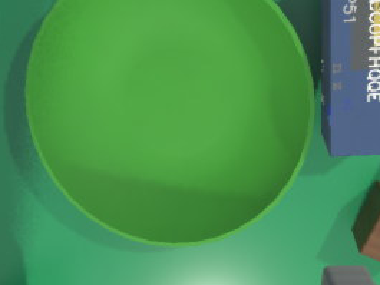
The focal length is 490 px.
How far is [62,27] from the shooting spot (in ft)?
1.067

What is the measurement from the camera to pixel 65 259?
0.404 metres

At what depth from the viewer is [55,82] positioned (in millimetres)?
341

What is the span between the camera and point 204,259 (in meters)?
0.382

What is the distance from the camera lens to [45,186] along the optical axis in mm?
391

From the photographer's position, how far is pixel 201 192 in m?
0.355

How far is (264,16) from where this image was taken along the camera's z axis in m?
0.303

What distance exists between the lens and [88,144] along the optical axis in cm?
35.9

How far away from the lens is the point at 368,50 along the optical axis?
0.266m
